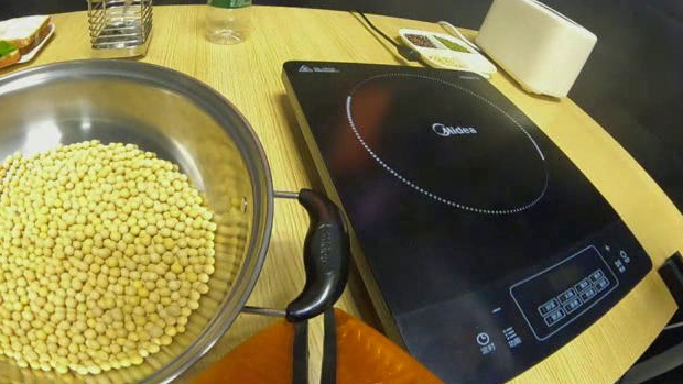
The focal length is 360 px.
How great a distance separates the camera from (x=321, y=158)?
23.3cm

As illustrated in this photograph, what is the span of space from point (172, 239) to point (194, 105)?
0.337 ft

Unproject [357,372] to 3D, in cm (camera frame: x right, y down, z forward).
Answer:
(0.6, 6.5, 9.7)

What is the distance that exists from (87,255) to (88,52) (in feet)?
1.189

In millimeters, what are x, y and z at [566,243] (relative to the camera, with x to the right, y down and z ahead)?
(171, 50, 226)

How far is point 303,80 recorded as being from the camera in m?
0.296

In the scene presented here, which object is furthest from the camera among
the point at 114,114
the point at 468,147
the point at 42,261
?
the point at 468,147

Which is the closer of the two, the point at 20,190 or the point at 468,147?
the point at 20,190

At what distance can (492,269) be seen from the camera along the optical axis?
198 mm

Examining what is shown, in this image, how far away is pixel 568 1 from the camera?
0.771 metres

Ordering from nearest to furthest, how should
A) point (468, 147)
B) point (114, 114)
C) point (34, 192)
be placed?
point (34, 192) → point (114, 114) → point (468, 147)

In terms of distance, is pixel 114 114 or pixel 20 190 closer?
pixel 20 190

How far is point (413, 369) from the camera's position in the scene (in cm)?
9.8

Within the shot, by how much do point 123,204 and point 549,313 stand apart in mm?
289

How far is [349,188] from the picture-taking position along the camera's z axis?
0.717 ft

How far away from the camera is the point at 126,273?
7.02 inches

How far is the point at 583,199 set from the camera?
269 millimetres

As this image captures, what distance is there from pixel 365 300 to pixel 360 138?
0.130 meters

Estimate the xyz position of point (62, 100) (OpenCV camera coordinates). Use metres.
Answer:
(-0.225, -0.076, 0.209)

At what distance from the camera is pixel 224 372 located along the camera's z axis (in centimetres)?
9.3

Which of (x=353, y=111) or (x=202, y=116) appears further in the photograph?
(x=353, y=111)

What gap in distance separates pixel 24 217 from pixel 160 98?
0.145 meters

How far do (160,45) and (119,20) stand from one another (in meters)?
0.075
